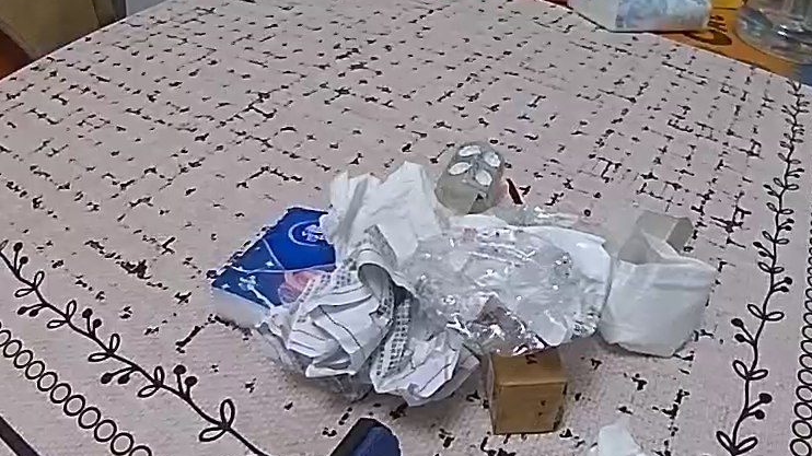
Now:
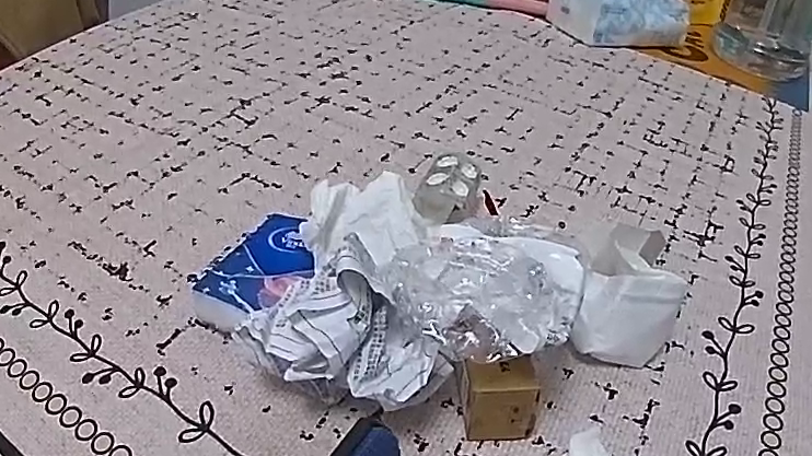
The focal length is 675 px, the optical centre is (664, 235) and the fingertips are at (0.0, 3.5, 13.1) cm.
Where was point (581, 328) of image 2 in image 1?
[608, 318]
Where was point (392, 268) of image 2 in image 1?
[414, 260]
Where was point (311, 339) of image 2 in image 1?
[332, 335]
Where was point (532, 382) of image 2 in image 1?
[559, 374]
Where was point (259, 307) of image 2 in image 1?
[280, 303]
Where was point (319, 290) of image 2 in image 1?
[339, 284]
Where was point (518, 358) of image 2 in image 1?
[544, 350]
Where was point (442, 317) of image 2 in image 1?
[466, 310]
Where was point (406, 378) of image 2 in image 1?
[430, 373]
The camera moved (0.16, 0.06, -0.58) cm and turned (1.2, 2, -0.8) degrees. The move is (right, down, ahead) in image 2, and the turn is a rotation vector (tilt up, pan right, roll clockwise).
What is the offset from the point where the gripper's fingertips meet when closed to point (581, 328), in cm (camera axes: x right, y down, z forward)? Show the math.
Same point in image 1: (608, 318)
Lens distortion: small
Without the rotation = (608, 318) rotated by (-1.2, -2, 0.8) degrees = (583, 332)
Disparity in y = 332 - 328 = 4 px, too small to triangulate
Estimated depth ~ 30.0 cm
Right of the camera = (x - centre x) * depth / focal length = (581 - 664) * 30.0 / 675 = -3.7 cm
Down from the camera = (y - centre y) * depth / focal length = (328 - 235) * 30.0 / 675 = 4.1 cm
From the fingertips = (right, down, depth) - fingertips = (-3.7, 4.1, 30.0) - (0.0, 3.5, 13.1) = (-3.7, 0.6, 16.9) cm
Between the fingers? no
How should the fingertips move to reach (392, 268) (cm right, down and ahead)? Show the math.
Same point in image 1: (414, 260)
Lens distortion: small
Without the rotation = (414, 260) rotated by (-1.2, -2, 0.8) degrees = (386, 271)
Disparity in x = 386 - 392 = -6 px, too small to triangulate
Estimated depth ~ 23.2 cm
Right of the camera ~ -10.0 cm
Down from the camera ~ 1.2 cm
From the fingertips = (right, down, depth) - fingertips = (-10.0, 1.2, 23.2) - (0.0, 3.5, 13.1) = (-10.0, -2.3, 10.1) cm
Between the fingers? no
